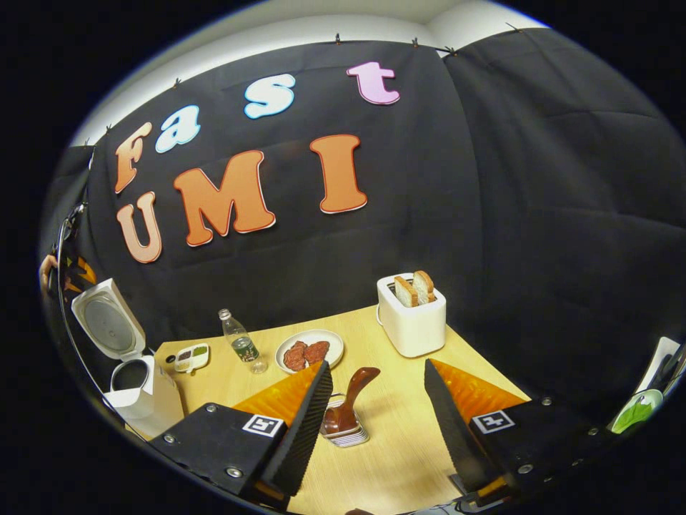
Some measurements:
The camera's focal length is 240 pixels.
Of the chopstick holder @ 344,429 and point 194,270, the one farther from the camera is point 194,270.
The depth of point 389,125 is 712 millimeters.
The picture puts point 449,369 at a depth of 113 millimeters.
From the lens, point 258,121 is about 634 millimeters away.
The direct distance between the chopstick holder @ 344,429 and point 258,121 works out to 967 millimeters.
